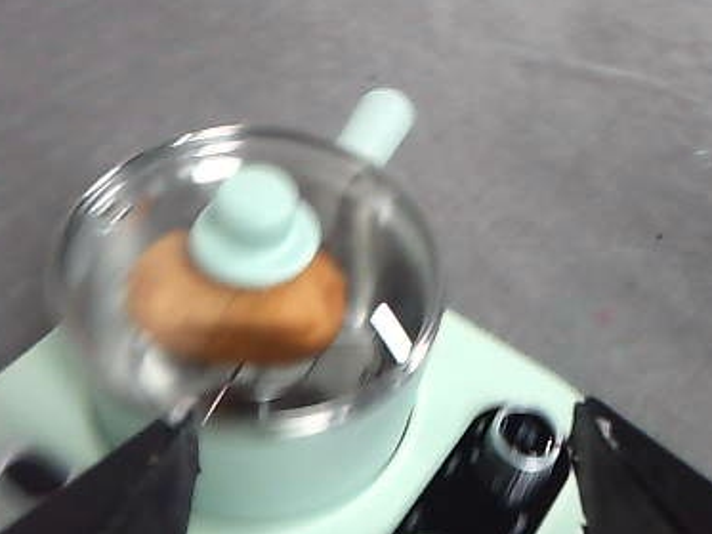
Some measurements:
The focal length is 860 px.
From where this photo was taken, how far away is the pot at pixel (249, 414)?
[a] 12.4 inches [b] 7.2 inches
a
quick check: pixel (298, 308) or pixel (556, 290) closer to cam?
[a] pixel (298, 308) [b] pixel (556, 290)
a
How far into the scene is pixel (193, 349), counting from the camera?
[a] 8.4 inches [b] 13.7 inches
b
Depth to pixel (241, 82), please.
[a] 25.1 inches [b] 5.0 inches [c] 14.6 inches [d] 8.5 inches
a
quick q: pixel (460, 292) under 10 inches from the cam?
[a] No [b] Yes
a
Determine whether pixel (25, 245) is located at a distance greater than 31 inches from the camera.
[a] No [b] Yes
a
